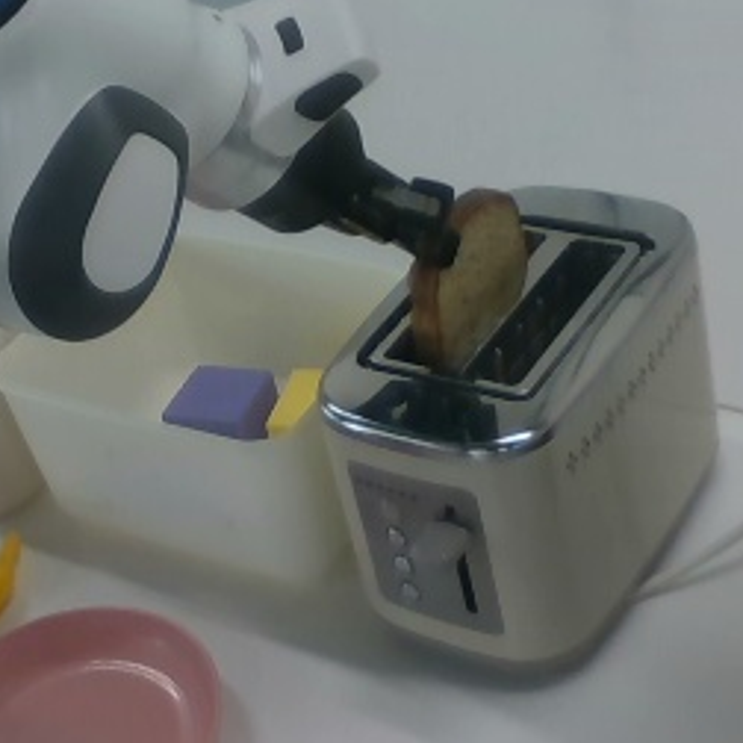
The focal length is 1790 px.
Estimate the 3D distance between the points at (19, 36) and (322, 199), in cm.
21.0
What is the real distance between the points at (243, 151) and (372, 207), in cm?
10.5
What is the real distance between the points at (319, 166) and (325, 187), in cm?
1.3
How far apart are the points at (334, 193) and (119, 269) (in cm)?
16.5
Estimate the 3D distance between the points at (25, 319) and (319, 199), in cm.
18.9
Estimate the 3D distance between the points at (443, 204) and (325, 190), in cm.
6.7
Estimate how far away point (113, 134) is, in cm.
76.5
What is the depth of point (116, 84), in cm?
77.6
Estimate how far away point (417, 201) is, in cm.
92.3
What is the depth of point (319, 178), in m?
0.89
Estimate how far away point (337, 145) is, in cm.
89.6
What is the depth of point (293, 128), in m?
0.85
